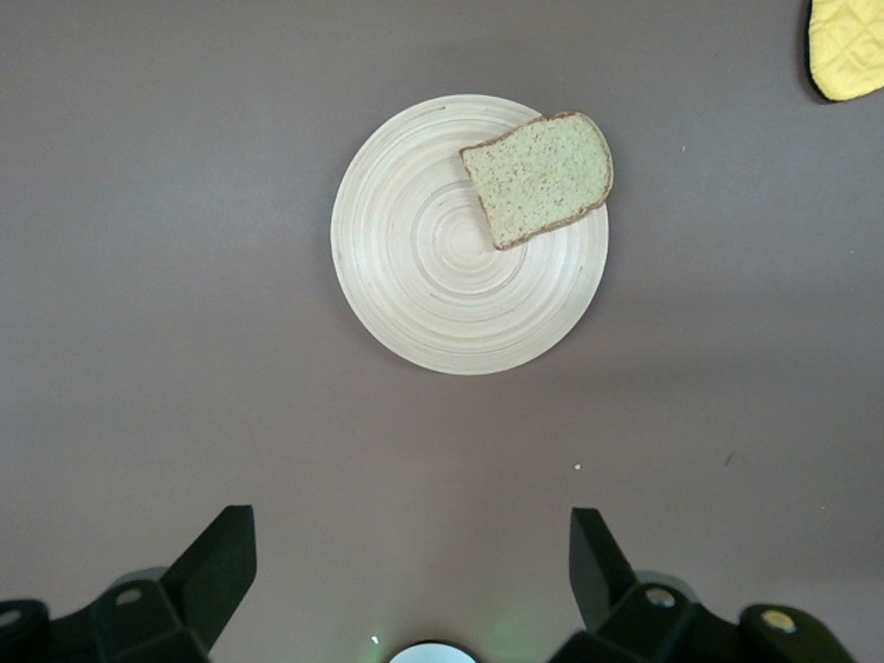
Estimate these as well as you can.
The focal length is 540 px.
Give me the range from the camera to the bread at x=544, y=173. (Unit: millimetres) around 560 millimetres
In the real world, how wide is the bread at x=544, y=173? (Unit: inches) around 5.6 inches
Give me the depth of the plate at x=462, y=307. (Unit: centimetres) around 62.7 centimetres
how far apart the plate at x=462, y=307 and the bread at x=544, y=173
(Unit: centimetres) around 17.4 centimetres
